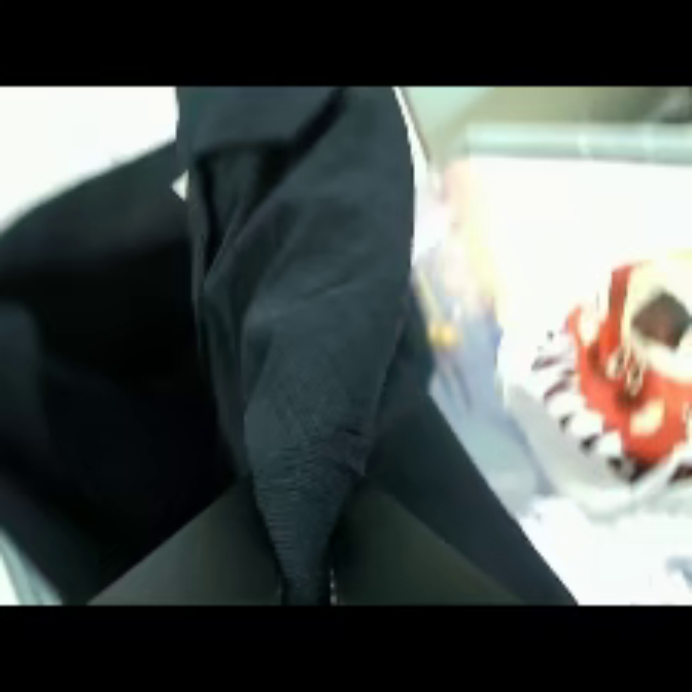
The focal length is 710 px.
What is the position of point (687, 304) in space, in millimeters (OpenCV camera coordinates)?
(328, -67, 601)

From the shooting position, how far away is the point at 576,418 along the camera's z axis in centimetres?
65.2

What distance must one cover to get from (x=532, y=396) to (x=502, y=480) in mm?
88

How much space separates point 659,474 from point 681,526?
0.149 ft

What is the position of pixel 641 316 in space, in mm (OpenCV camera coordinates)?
(305, -60, 635)

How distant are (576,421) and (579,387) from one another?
0.110 ft

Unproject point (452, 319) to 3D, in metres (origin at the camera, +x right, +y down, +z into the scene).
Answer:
(0.200, -0.084, 0.928)

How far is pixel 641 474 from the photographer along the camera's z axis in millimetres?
597

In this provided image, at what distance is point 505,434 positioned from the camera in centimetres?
73.9

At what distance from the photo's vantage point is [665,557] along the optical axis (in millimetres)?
555

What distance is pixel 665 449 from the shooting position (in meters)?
0.58

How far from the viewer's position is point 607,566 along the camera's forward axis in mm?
573

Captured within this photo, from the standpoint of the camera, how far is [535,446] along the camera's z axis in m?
0.68

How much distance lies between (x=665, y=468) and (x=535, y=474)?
0.12 m

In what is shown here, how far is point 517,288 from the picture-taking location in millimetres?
913

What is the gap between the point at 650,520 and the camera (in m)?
0.58

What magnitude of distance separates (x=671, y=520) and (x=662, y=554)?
0.03 meters

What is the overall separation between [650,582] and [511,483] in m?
0.16
